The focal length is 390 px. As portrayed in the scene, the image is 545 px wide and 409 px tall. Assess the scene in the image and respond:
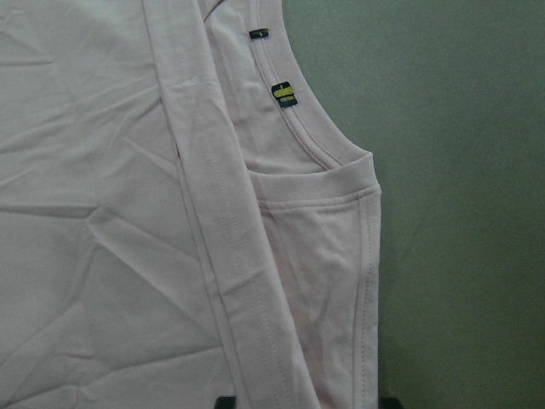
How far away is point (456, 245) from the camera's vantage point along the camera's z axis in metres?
0.209

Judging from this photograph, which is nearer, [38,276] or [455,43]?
[38,276]

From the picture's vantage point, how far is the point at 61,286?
21.8 cm

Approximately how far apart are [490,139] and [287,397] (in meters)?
0.180

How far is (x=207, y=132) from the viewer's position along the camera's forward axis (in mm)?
240

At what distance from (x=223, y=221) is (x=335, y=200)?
0.064 meters

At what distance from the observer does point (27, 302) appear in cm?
21.6

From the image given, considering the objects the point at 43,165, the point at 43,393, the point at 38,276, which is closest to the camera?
the point at 43,393

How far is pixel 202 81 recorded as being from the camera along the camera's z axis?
9.88 inches

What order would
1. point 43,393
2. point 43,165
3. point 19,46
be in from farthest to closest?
1. point 19,46
2. point 43,165
3. point 43,393

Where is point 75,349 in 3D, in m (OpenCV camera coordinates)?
(-0.104, 0.077, 0.206)

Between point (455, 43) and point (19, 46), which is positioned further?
point (19, 46)

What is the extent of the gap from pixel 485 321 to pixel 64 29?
0.319m

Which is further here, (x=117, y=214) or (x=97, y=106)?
(x=97, y=106)

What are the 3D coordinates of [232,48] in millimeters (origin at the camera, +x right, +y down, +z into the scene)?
(-27, -101, 258)

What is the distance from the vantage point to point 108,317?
21.1 centimetres

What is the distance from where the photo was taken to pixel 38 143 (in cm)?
24.7

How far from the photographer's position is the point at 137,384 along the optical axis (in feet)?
0.653

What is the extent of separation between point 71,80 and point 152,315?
16.4 cm

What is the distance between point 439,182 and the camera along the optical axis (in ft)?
0.723

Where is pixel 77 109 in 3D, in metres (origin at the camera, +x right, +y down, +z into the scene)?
(-0.126, -0.060, 0.252)

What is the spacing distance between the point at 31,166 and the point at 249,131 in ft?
0.445

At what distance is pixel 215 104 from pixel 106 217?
0.309 ft
